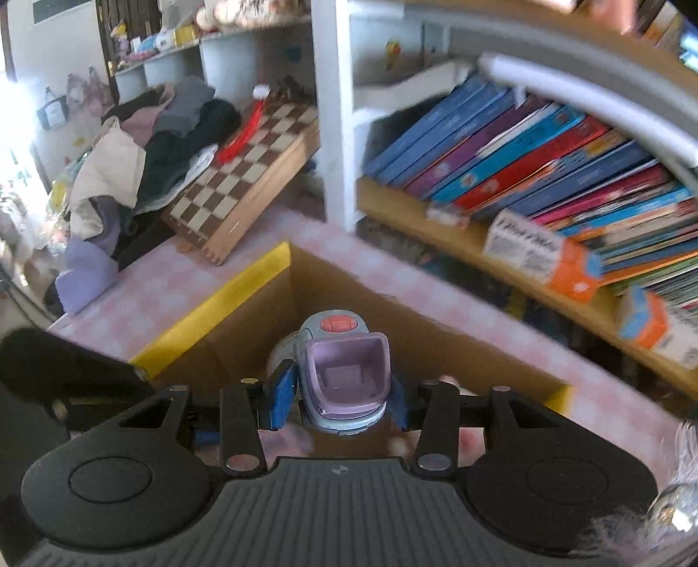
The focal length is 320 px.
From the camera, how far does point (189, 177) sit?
459 mm

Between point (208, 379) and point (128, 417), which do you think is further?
point (208, 379)

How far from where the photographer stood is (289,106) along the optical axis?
46.2 cm

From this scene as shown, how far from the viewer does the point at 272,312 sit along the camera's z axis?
28.2 centimetres

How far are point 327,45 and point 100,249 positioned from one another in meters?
0.407

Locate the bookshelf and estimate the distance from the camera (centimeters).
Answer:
(458,227), 39.4 centimeters

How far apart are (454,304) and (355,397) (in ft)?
0.916

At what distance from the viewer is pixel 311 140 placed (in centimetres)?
43.7

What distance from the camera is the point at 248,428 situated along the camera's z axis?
0.216 ft

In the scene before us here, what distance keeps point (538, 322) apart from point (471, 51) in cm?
45.3

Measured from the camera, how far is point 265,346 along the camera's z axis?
0.297 meters

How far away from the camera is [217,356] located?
0.245 metres

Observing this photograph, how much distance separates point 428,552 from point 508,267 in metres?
0.364

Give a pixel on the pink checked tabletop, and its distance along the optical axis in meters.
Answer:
(183, 287), 0.397 meters

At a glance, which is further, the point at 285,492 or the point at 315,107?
the point at 315,107

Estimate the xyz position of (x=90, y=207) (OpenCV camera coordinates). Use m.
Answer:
(-0.396, -0.133, 0.400)

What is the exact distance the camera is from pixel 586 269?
11.15 inches

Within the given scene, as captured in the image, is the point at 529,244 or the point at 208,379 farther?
the point at 529,244

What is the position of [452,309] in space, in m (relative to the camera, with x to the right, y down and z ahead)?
(0.131, 0.021, 0.355)
